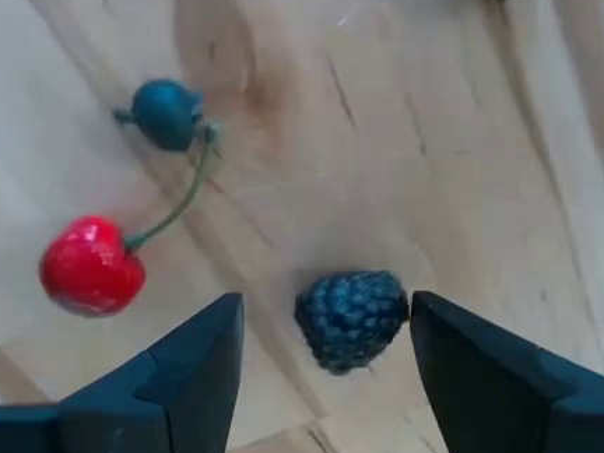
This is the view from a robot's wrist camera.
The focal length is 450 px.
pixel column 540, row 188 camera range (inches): 4.2
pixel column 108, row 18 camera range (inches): 3.8
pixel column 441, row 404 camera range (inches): 3.6
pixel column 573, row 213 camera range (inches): 4.3
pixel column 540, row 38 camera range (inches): 3.8
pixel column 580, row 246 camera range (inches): 4.4
